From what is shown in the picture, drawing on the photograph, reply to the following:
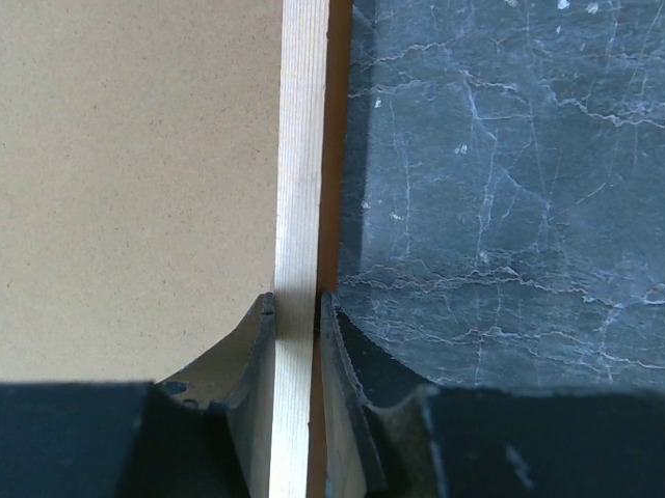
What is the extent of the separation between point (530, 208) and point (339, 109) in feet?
0.214

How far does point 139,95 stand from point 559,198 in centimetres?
15.0

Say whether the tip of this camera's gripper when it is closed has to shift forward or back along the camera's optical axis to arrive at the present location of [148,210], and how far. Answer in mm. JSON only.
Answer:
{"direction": "forward", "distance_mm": 24}

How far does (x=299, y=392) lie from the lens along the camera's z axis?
14.5 cm

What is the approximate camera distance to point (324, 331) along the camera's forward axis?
0.401 ft

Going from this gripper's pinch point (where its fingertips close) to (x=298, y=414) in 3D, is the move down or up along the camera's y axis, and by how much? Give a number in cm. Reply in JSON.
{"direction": "down", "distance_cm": 3.6}

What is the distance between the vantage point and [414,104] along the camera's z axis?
14.1cm

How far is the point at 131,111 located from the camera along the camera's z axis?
0.556 ft

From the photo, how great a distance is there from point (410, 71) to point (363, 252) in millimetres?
60

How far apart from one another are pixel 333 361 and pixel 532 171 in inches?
3.25

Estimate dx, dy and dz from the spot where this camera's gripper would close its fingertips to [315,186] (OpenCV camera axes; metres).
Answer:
(0.006, -0.037, -0.011)

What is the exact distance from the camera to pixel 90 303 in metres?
0.189

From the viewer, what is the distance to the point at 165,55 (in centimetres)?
16.2

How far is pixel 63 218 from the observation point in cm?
18.8

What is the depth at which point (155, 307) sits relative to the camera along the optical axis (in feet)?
0.587

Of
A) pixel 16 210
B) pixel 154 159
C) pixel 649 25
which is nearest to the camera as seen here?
pixel 649 25

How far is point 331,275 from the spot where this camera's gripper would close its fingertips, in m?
0.014

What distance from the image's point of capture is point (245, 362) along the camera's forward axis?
86 millimetres

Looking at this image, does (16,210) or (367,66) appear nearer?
(367,66)

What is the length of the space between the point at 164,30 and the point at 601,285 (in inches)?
6.60

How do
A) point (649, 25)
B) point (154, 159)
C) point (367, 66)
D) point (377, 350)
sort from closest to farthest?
point (377, 350)
point (649, 25)
point (367, 66)
point (154, 159)

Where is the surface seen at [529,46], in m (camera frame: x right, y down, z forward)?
(0.055, -0.057, 0.129)

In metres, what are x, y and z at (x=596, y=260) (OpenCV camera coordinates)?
(0.075, 0.003, 0.131)

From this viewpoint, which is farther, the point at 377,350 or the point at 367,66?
the point at 367,66

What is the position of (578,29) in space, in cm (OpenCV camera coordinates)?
(6.6, -5.9, 12.4)

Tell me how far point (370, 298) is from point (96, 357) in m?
0.128
